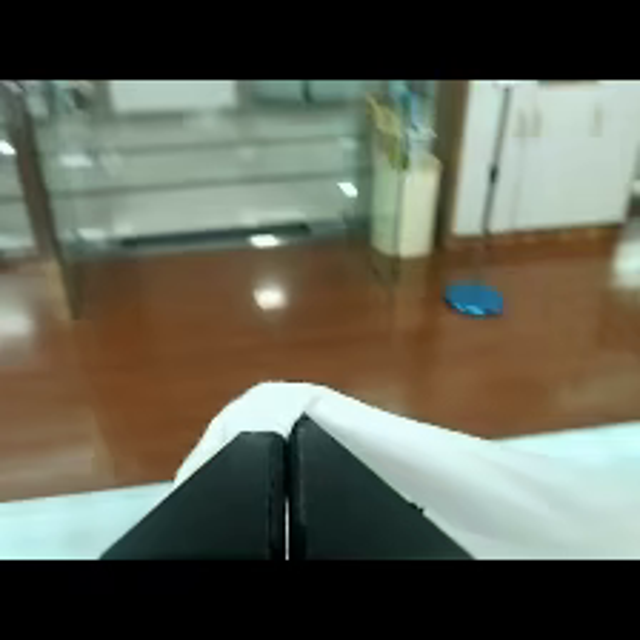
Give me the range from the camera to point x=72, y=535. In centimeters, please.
89
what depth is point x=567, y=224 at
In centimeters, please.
287
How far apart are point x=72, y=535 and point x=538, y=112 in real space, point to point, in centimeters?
232
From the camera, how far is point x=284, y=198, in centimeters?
279
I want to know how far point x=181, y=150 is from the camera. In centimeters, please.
260
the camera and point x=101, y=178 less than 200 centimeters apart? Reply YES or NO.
NO
